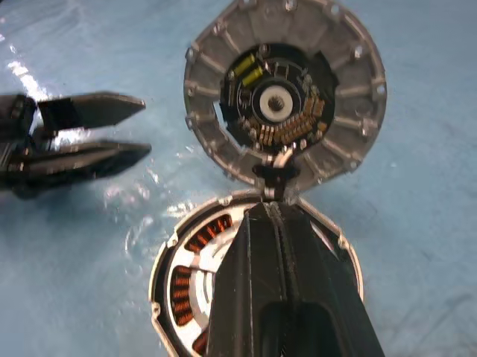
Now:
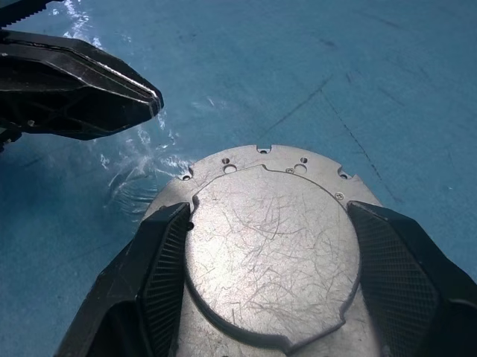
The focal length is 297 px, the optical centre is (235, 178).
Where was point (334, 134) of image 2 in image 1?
hidden
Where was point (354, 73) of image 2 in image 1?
hidden
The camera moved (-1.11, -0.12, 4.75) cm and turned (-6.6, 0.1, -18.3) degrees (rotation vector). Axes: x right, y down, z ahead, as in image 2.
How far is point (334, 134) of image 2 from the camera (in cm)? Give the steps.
In image 1: hidden, so can't triangulate
Estimated depth ≈ 18.2 cm
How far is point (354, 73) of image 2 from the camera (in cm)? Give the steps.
In image 1: hidden, so can't triangulate
Estimated depth ≈ 21.6 cm
